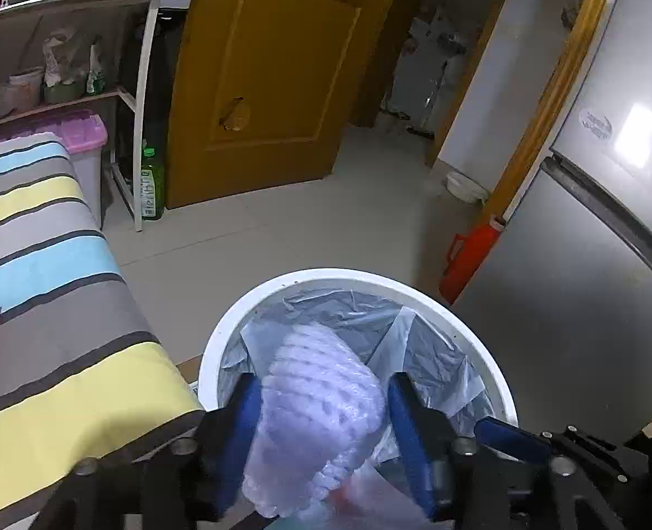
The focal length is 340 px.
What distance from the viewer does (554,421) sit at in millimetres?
508

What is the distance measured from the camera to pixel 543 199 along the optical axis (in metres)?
0.478

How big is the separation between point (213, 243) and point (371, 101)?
2.203 metres

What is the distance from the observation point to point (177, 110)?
2.925 feet

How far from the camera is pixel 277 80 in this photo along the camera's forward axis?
42.22 inches

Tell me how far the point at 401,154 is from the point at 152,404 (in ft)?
8.557

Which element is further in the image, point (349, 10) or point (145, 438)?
point (349, 10)

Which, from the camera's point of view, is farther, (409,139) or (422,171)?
(409,139)

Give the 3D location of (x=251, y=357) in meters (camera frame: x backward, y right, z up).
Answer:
(-0.260, -0.060, -0.073)

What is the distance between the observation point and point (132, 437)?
11.2cm

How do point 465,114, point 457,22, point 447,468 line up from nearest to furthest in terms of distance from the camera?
point 447,468
point 465,114
point 457,22

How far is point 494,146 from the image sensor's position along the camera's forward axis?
2.085 m

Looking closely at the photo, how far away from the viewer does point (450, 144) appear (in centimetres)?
230.5

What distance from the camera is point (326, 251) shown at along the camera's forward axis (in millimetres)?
1193

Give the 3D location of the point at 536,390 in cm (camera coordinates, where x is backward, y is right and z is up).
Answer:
(-53.5, 41.0, -23.5)

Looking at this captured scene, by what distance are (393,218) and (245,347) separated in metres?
1.386

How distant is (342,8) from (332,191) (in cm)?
83.8

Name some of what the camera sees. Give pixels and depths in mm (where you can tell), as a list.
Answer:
- loaded shelf [26, 71]
- grey fridge [634, 237]
- wooden door [275, 44]: 954 mm
- pale purple foam fruit net [308, 437]
- red bottle [469, 260]
- white waste bin [330, 275]: 301 mm
